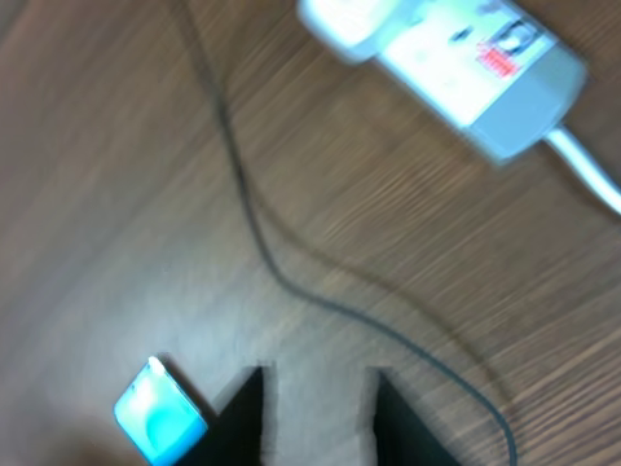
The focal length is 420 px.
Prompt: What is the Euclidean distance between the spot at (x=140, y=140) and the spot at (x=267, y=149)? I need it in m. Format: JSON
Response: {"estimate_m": 0.115}

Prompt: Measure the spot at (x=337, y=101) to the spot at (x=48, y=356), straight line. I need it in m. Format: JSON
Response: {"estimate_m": 0.341}

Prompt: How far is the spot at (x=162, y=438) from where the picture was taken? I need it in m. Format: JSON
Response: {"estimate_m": 0.334}

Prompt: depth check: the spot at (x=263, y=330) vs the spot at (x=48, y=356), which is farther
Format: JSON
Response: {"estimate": "spot at (x=48, y=356)"}

